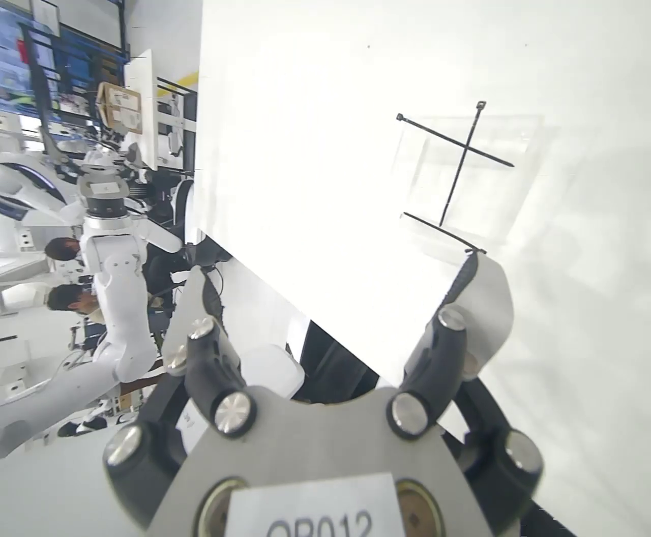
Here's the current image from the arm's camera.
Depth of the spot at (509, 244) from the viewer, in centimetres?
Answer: 18.6 centimetres
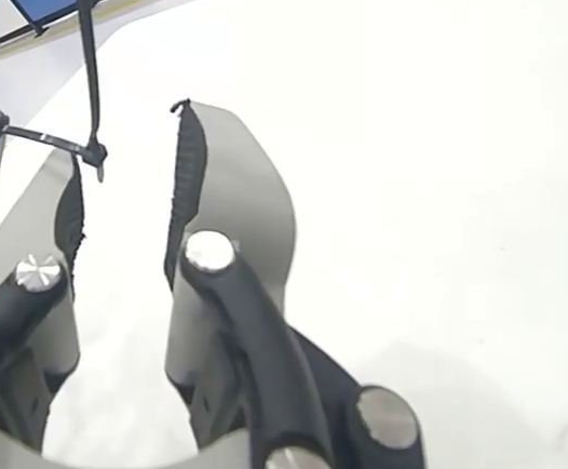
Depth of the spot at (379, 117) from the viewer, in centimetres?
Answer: 30.5 centimetres
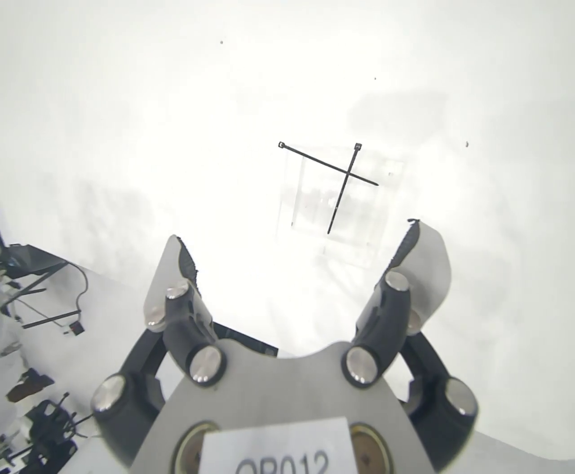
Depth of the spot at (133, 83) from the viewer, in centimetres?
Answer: 24.5 centimetres
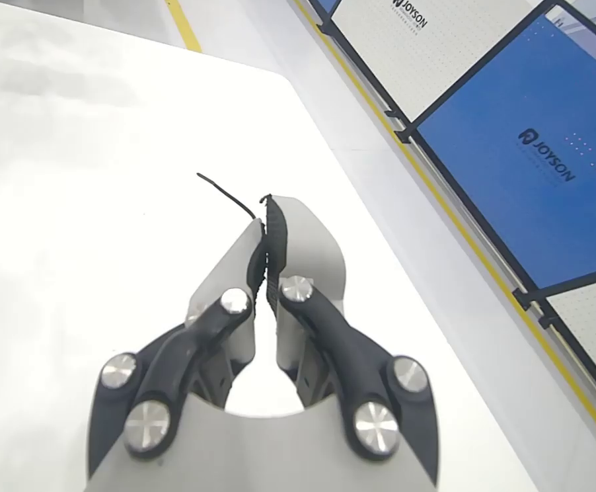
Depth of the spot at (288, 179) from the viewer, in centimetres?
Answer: 48.0 centimetres
